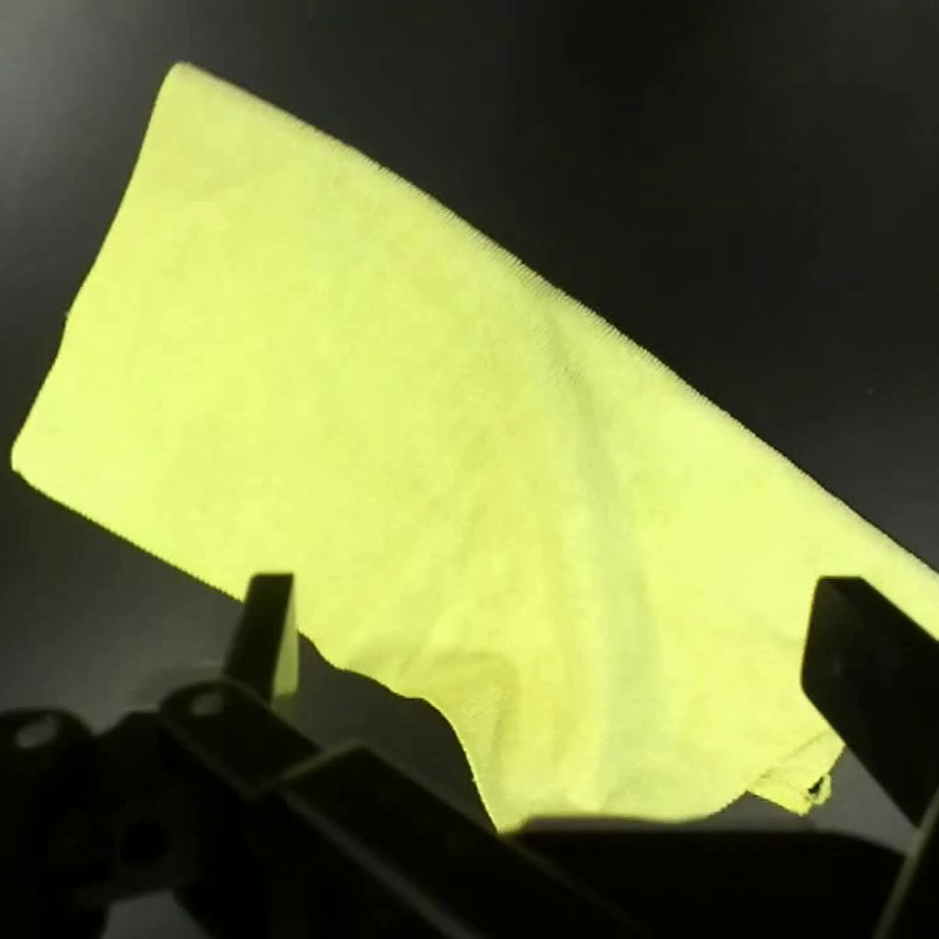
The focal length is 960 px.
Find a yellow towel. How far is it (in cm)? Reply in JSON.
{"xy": [344, 408], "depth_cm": 38.5}
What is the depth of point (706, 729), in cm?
38.1
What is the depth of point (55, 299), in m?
0.40
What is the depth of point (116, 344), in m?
0.39
